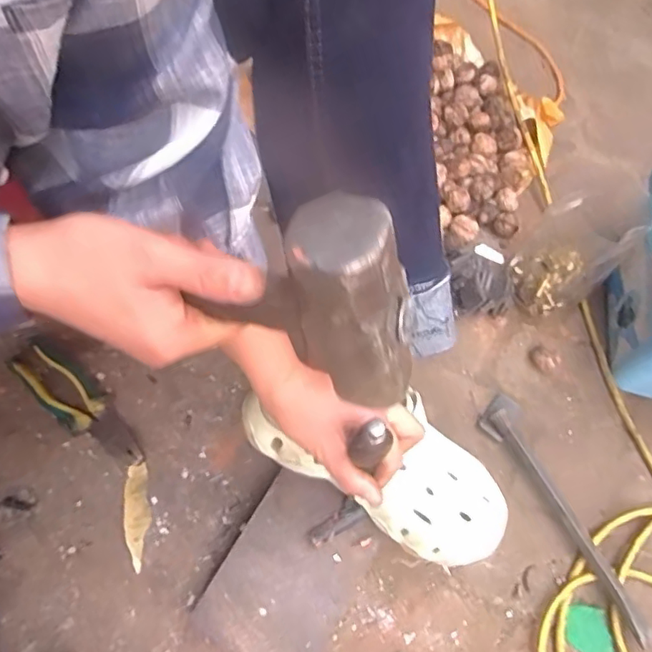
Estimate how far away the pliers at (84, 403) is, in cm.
62.1
